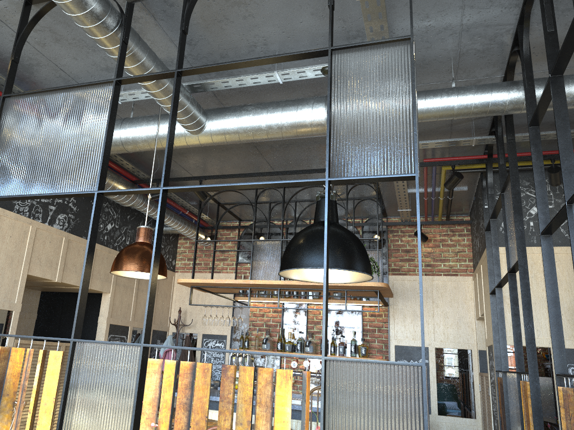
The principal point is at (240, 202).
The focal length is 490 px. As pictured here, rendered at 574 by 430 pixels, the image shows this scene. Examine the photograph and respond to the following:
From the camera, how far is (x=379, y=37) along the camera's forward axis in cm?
281

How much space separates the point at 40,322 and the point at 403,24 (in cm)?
616

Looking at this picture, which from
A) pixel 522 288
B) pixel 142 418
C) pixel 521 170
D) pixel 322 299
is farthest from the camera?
pixel 322 299

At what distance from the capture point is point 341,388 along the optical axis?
66.6 inches

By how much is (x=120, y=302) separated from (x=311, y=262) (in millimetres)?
4170

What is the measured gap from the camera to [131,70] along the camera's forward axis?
2.85m

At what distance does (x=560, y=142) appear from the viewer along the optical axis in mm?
2076

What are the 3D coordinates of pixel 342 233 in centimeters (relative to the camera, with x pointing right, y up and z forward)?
(55, -17, 266)

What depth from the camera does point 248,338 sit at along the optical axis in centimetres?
675

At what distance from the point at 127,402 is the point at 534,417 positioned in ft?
7.62

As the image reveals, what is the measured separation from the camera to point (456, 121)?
157 inches

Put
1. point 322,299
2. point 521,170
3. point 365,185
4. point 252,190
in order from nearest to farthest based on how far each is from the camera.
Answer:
point 521,170 → point 365,185 → point 252,190 → point 322,299

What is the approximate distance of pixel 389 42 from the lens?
2018 millimetres

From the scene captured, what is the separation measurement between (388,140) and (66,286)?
459 cm

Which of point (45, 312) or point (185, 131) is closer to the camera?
point (185, 131)

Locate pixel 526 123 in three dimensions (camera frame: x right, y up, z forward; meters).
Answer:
(2.28, 0.63, 3.94)

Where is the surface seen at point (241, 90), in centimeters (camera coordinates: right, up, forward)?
(1, 85, 375)

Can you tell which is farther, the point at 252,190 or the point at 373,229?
the point at 373,229

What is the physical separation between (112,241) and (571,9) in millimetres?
5022

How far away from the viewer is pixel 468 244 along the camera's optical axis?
20.6ft

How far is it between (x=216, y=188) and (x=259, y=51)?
149 cm

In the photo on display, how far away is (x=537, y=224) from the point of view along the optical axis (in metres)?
4.55

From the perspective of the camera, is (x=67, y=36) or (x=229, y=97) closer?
(x=67, y=36)
